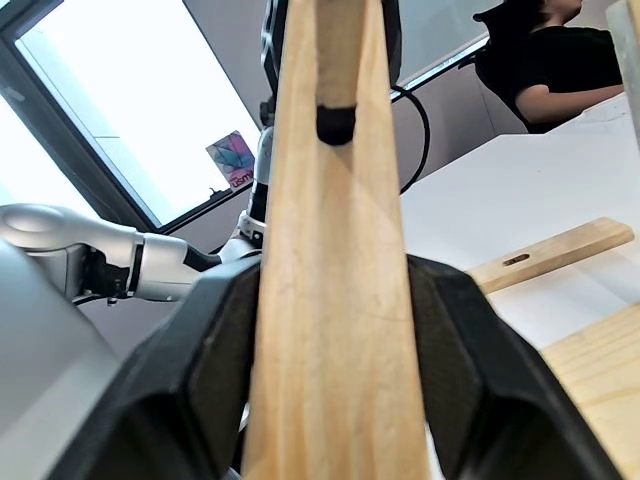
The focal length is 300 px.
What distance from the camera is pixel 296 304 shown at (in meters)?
0.075

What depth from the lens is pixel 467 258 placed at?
17.33 inches

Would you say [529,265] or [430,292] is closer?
[430,292]

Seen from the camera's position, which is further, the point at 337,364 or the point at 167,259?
the point at 167,259

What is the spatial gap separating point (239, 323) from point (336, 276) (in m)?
0.026

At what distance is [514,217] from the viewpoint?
46.9 cm

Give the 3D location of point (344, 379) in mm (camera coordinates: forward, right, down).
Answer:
(69, 5, 28)

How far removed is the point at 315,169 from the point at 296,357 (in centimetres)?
5.0

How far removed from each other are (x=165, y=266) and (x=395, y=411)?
0.353 meters

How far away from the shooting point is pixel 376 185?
84 millimetres

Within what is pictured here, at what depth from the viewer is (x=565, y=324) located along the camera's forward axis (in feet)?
0.908

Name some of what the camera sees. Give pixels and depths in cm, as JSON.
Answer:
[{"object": "leg", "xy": [335, 301], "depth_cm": 7.5}]

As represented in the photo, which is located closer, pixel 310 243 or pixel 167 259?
pixel 310 243

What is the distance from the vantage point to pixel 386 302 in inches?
2.93

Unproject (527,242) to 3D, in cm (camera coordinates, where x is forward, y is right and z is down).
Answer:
(40.2, 27.0, -1.7)

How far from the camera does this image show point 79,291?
32.5cm

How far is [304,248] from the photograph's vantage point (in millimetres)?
79

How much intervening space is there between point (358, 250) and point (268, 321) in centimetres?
2.9
